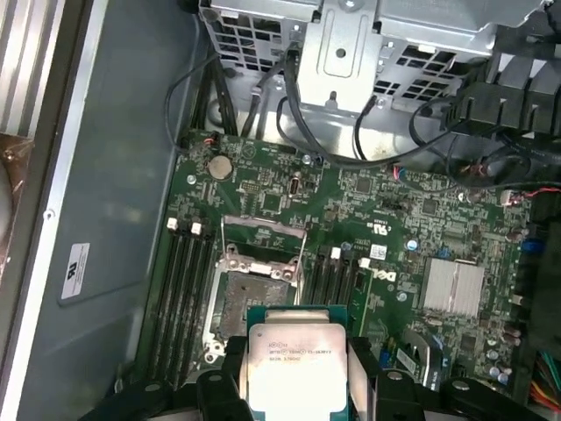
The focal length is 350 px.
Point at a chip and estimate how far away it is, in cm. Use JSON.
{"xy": [365, 183], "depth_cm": 29.6}
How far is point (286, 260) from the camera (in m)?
0.295
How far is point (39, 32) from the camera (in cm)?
33.8
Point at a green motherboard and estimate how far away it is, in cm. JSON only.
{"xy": [396, 239], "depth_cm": 29.4}
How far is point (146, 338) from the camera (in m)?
0.296
